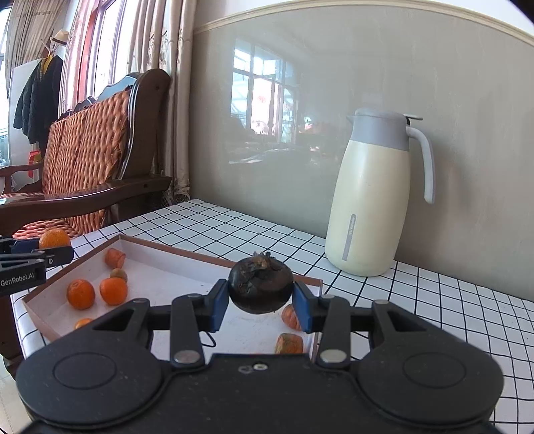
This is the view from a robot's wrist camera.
Which side of the photo is the cream thermos jug not on, left or right?
left
If fog creeps into the image from the bottom edge, which of the dark wrinkled mangosteen or the cream thermos jug is swallowed first?
the dark wrinkled mangosteen
If you push the cream thermos jug toward the centre of the photo, on which side of it are you, right or left?
right
Were the two exactly the same model, which would appear tinier in this gripper's view, the dark wrinkled mangosteen or the cream thermos jug?
the cream thermos jug
